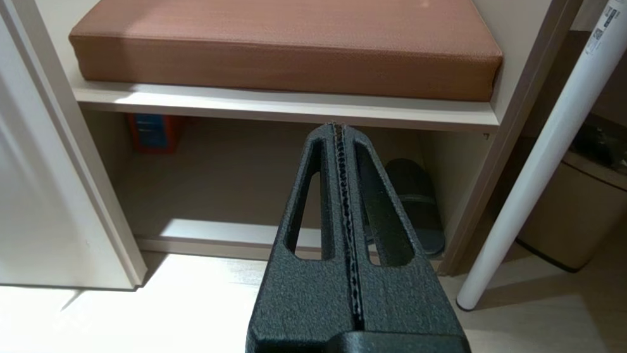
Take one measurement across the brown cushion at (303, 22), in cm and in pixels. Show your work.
True size ≈ 65.5 cm
Opposite edges: (90, 11), (489, 32)
Apparent size = √((489 − 90)² + (32 − 11)²) = 400 px
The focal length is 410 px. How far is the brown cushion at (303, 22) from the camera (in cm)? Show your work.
Distance = focal length × true size / apparent size = 410 × 65.5 / 400 = 67.1 cm
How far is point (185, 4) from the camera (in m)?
0.703
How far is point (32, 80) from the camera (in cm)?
52.7
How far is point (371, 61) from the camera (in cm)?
62.7
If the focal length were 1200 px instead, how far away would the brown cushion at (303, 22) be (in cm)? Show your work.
Distance = focal length × true size / apparent size = 1200 × 65.5 / 400 = 196.5 cm
